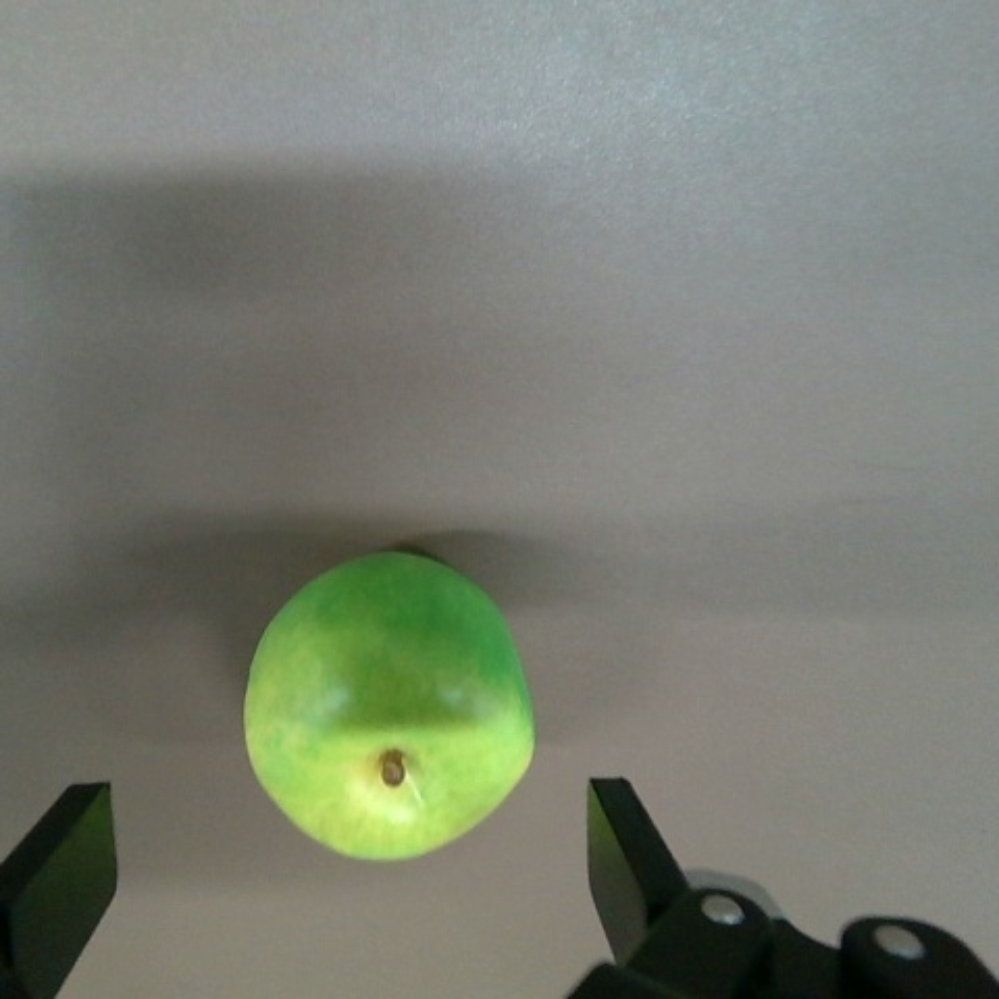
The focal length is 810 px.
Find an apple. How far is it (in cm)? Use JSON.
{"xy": [390, 719], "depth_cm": 20.0}
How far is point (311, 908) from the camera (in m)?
0.319
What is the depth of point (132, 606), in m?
0.266
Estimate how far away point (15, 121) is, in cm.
20.8
